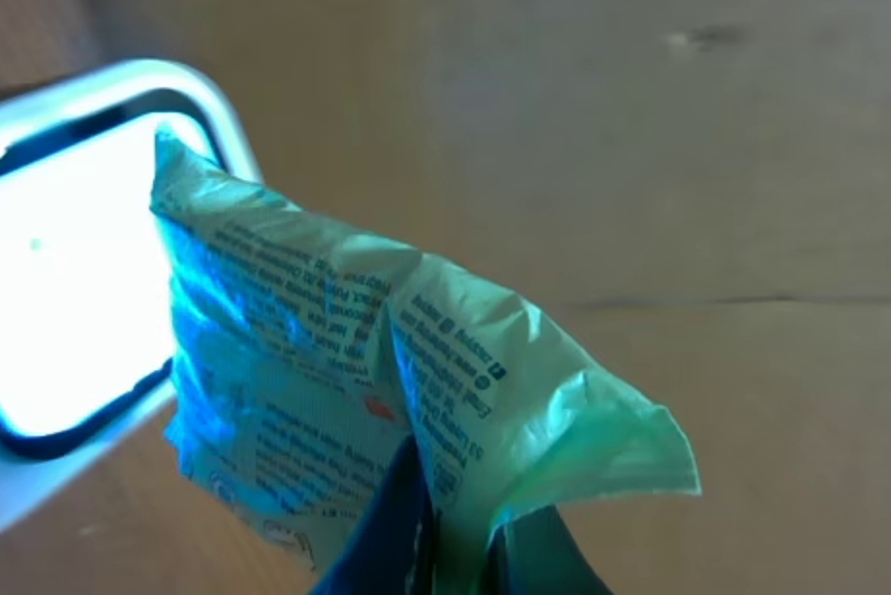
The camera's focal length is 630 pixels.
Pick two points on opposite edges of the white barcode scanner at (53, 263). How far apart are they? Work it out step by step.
Physical size ~ 10.1 cm
Endpoints: (53, 86), (53, 493)
Size in pixels = 493 - 86 = 407 px
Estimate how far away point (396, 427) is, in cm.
9.2
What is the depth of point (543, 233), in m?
0.254
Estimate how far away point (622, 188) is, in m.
0.238
